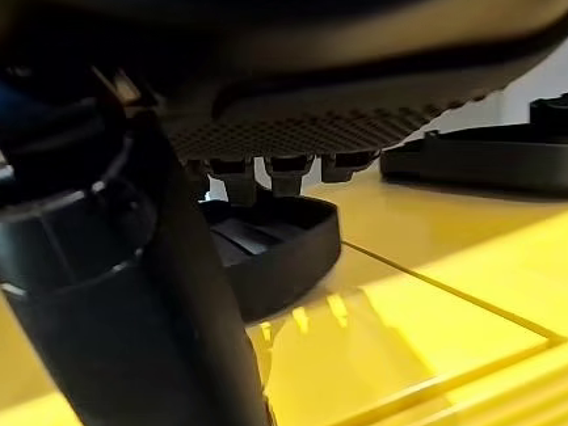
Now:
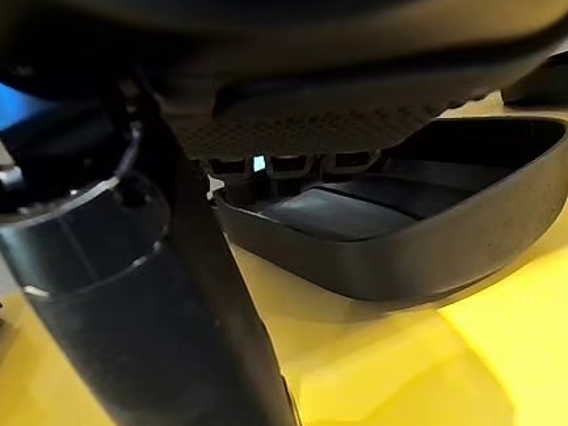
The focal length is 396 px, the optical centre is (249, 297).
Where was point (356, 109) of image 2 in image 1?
on the gripper
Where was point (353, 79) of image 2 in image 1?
on the gripper
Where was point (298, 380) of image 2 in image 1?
hidden
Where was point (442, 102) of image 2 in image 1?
on the gripper
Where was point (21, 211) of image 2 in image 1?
on the gripper
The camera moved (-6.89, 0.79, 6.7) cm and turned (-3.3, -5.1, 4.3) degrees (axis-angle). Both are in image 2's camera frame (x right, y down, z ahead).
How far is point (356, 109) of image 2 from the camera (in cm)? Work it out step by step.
Match in image 1: it moves with the camera, so can't triangulate
Estimated depth ≈ 6.4 cm
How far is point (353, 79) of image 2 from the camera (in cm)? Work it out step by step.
Match in image 1: it moves with the camera, so can't triangulate
Estimated depth ≈ 5.7 cm
